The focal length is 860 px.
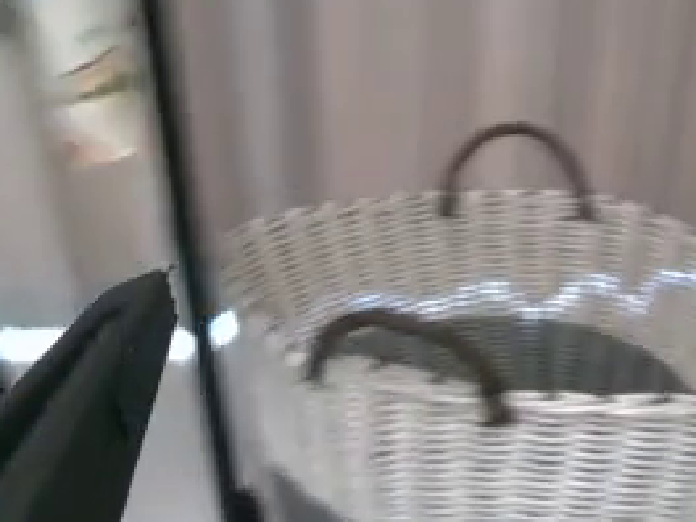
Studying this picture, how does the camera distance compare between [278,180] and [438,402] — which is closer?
[438,402]

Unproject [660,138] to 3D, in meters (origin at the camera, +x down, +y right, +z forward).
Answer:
(-0.214, 0.550, 1.465)

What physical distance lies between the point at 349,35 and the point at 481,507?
3.154 ft

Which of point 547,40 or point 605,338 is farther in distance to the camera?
point 547,40

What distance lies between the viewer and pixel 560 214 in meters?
0.814

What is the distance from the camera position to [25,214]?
1454mm

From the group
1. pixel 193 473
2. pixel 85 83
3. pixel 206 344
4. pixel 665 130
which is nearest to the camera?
pixel 85 83

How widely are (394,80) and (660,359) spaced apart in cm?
77.1

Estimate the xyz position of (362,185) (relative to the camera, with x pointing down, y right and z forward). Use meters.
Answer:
(-0.128, 0.031, 1.493)

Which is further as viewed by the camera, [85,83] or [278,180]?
[278,180]

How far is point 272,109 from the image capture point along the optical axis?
4.719ft

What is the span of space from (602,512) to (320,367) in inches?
8.94

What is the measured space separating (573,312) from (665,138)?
741 millimetres

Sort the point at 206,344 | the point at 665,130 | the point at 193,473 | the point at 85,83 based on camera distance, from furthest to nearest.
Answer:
the point at 665,130 → the point at 193,473 → the point at 206,344 → the point at 85,83

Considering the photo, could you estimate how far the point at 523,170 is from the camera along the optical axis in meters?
1.454

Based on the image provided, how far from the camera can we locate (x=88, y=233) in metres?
1.487

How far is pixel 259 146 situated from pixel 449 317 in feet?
2.145

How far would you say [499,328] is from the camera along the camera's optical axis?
89.4 centimetres

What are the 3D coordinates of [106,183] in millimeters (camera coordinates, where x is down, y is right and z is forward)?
(-123, -384, 1435)

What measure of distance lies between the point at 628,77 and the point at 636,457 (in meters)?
0.998

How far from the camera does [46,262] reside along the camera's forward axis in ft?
4.914

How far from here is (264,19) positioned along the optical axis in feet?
4.526

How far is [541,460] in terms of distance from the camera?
0.570m
